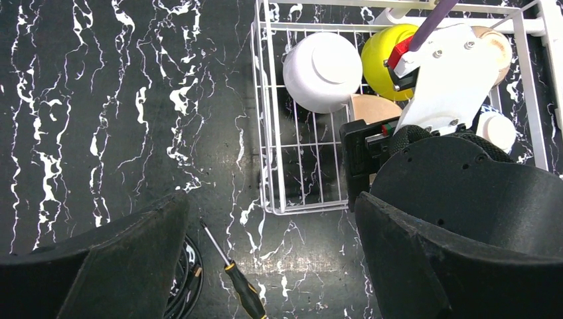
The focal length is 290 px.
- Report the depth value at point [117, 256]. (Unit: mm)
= 82
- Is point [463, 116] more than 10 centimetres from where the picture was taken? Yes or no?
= yes
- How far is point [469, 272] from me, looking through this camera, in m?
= 0.063
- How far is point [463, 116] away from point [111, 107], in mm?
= 412
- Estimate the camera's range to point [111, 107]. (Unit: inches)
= 15.5
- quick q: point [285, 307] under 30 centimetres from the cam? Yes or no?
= no
